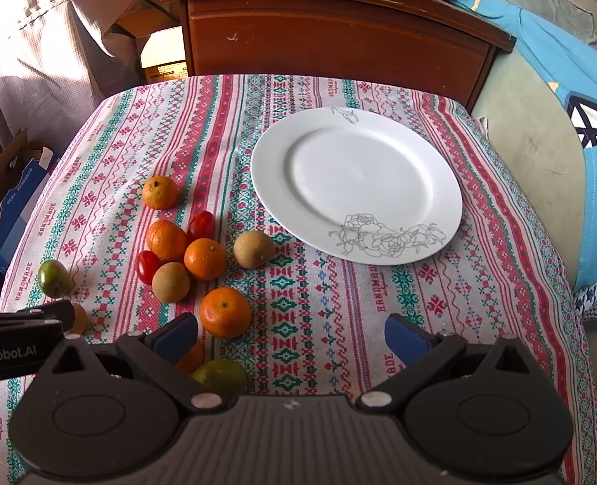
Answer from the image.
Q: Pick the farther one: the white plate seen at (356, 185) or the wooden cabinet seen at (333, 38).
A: The wooden cabinet is deeper.
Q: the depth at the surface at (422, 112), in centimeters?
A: 35.9 centimeters or so.
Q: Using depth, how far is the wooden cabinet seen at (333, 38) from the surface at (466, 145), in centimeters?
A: It's about 22.6 centimeters.
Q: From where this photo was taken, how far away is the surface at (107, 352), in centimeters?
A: Close to 7.3 centimeters.
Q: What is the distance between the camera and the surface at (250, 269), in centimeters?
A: Looks like 20.8 centimeters.
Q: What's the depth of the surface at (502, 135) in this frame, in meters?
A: That's 0.325 meters.
